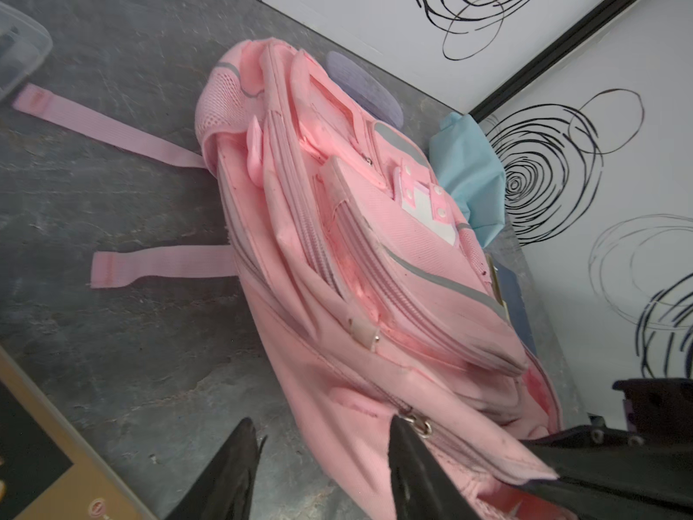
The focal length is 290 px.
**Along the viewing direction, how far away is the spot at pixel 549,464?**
13.4 cm

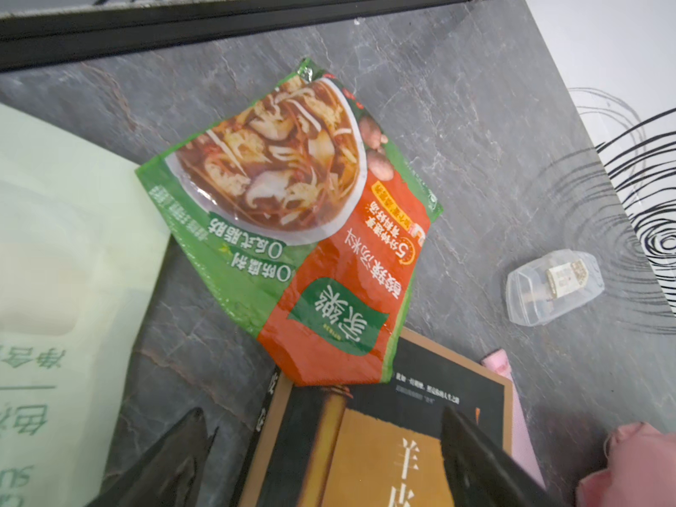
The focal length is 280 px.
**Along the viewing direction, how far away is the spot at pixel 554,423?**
22.6 cm

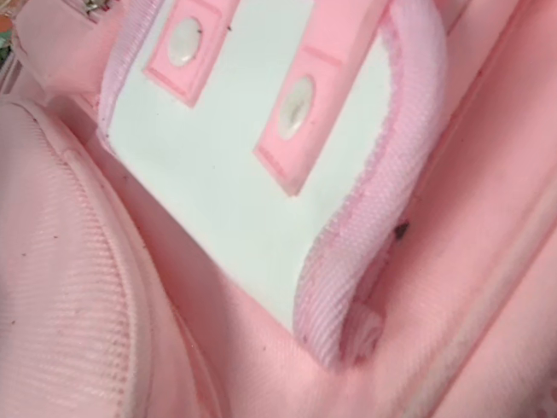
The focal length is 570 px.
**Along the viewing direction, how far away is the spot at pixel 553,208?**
8.3 cm

